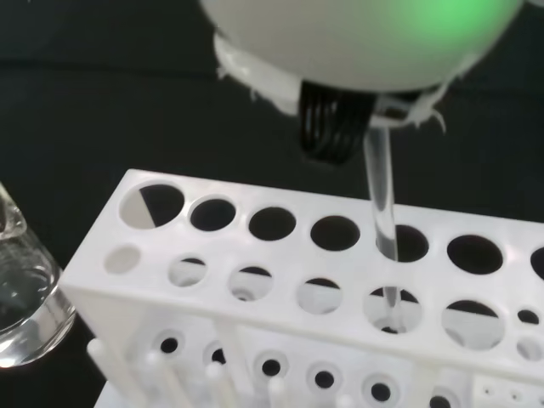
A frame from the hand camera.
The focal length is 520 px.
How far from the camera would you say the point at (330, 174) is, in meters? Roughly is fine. About 0.37 meters from the camera.
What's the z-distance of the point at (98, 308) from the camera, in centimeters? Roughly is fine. The point at (98, 308) sits about 24 centimeters away.
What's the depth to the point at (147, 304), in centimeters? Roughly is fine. I'd estimate 22 centimeters.
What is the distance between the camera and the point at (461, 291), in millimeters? Its depth is about 203 millimeters.
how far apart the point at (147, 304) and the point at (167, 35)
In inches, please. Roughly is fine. roughly 15 inches
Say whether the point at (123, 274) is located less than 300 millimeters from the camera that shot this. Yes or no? Yes.
